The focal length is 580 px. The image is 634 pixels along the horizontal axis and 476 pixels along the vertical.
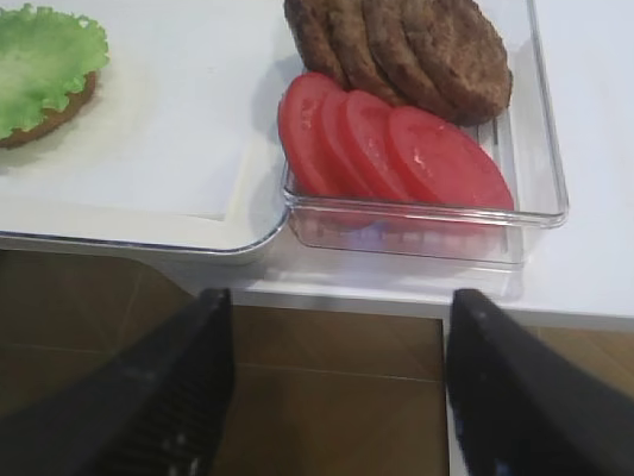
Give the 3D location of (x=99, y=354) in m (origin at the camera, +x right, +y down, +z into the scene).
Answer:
(-0.428, 0.227, 1.185)

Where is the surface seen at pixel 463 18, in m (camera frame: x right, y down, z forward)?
(0.090, -0.135, 0.349)

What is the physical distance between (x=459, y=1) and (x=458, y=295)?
0.29 metres

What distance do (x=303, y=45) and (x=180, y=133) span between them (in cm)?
9.8

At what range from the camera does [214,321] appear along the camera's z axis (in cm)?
10.6

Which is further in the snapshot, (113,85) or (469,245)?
(113,85)

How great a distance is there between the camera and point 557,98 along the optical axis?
365mm

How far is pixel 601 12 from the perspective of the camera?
41.3cm

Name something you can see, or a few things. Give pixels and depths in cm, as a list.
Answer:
- tomato slices (394,152): 27.6 cm

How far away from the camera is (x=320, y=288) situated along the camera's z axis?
296mm

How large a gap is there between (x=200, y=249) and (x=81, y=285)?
109.3cm

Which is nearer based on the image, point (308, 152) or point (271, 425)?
point (308, 152)

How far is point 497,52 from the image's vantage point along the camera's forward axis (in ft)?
1.18

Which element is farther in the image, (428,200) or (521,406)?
(428,200)

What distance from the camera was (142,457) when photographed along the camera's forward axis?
0.241ft

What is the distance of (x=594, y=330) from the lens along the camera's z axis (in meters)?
0.30

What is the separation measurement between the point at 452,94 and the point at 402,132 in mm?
49

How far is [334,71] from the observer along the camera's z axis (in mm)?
309
